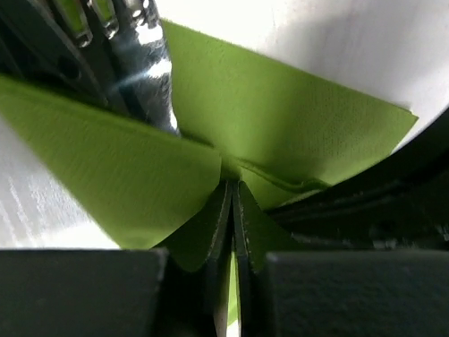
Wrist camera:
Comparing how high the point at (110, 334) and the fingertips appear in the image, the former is lower.
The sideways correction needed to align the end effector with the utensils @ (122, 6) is 2.4 centimeters to the left.
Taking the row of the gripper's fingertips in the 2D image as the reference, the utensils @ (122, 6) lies above it.
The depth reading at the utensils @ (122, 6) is 9.0 centimeters.
